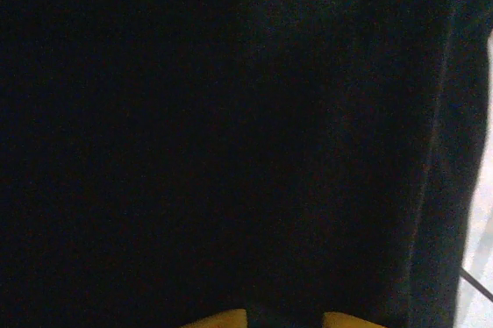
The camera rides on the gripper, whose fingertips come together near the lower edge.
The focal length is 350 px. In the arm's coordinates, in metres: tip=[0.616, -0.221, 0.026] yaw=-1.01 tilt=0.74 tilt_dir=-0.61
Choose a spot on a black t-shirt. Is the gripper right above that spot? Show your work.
Black t-shirt: pixel (219, 146)
Where the gripper would land: (262, 313)
Error right in the image ≈ -0.010 m
Error up in the image ≈ 0.049 m
Image right, in the arm's axes = (cos(yaw), sin(yaw)) = (cos(-1.01), sin(-1.01)) = (0.532, -0.847)
Image up, in the arm's axes = (-sin(yaw), cos(yaw)) = (0.847, 0.532)
Move = error right × image right + error up × image up = -0.010 × (0.532, -0.847) + 0.049 × (0.847, 0.532) = (0.036, 0.035) m
New position = tip + move = (0.616, -0.221) + (0.036, 0.035) = (0.652, -0.186) m
Length of the move = √(0.036² + 0.035²) = 0.050 m
Lined up (within 0.02 m)? 0.050 ≥ 0.02, so no
